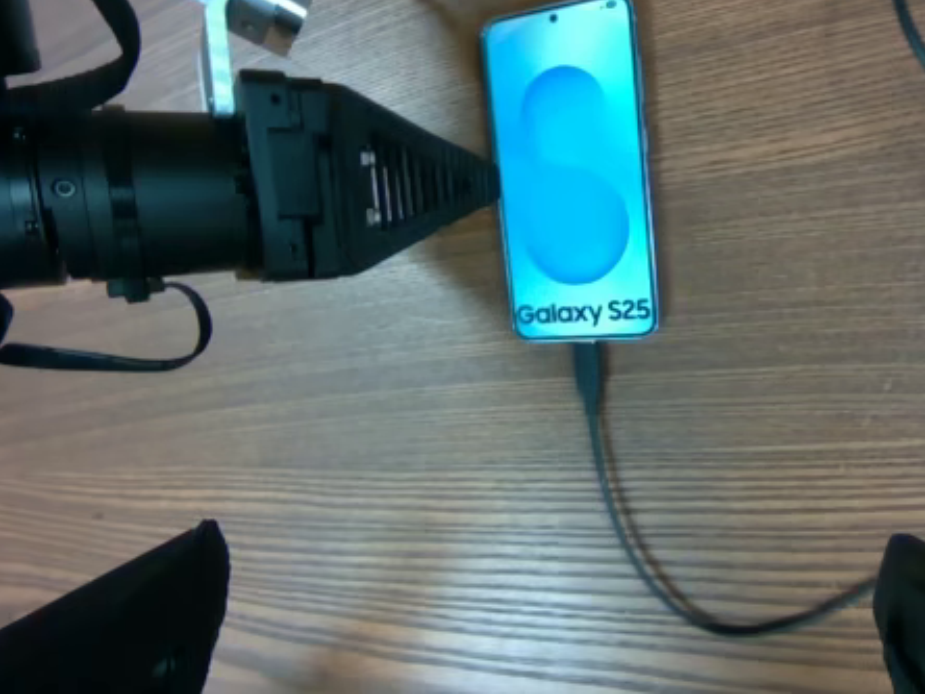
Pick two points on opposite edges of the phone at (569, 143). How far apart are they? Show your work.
True size ≈ 14.6 cm
Endpoints: (555, 5), (590, 338)
Size in pixels = √((590 - 555)² + (338 - 5)²) = 335 px
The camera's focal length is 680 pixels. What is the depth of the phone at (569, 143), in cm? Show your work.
Distance from the camera = focal length × true size / size in pixels = 680 × 14.6 / 335 = 29.6 cm
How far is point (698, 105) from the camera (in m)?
0.283
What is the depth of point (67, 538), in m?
0.488
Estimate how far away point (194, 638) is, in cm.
8.7
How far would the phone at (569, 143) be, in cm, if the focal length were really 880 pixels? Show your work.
Distance from the camera = focal length × true size / size in pixels = 880 × 14.6 / 335 = 38.4 cm
